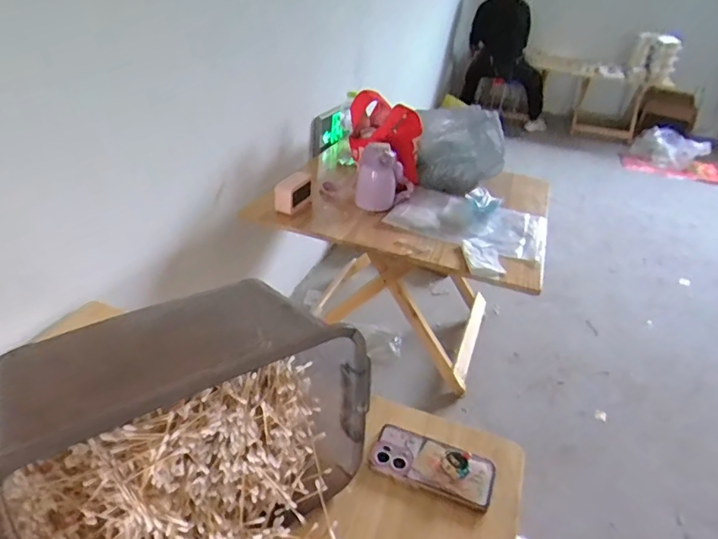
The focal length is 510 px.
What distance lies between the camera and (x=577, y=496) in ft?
4.43

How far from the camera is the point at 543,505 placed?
4.343 ft

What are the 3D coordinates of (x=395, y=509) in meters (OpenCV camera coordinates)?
(0.046, 0.299, 0.629)

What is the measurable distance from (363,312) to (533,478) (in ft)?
2.62

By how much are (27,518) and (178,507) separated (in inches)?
5.48

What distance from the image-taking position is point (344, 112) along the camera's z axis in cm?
162.8

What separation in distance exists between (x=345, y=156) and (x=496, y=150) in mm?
512

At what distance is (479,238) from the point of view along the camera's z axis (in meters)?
1.41

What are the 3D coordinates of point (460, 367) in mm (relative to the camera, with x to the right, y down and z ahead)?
(318, 309, 1592)

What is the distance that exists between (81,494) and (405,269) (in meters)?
1.05

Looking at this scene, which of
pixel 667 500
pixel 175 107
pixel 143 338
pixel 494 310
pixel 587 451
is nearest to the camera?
pixel 143 338

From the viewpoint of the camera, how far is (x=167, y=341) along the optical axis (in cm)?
49.1

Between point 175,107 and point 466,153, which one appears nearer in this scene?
point 175,107

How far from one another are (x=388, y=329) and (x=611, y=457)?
80.3cm

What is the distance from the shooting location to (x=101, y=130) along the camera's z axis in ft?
3.46

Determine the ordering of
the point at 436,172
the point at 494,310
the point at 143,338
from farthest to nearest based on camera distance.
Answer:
1. the point at 494,310
2. the point at 436,172
3. the point at 143,338

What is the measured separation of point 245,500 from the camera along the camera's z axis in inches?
22.90

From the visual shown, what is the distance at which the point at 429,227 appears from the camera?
4.505ft

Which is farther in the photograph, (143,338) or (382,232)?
(382,232)

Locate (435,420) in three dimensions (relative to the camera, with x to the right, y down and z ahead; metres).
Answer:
(0.117, 0.232, 0.777)

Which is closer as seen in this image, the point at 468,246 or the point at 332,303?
the point at 468,246

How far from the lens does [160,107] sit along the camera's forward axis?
1.19 meters

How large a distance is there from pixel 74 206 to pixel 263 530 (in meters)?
0.76
